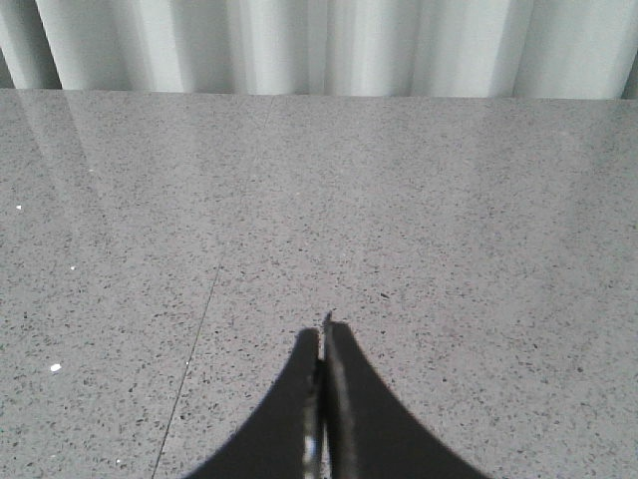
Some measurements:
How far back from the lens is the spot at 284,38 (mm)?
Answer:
Approximately 597 millimeters.
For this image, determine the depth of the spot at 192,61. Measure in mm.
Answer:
Approximately 616 millimeters.
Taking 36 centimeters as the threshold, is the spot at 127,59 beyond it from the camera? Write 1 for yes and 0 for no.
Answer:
1
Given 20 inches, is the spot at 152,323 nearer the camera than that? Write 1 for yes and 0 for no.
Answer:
1
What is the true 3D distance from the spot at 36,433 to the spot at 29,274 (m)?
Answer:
Approximately 0.139 meters.
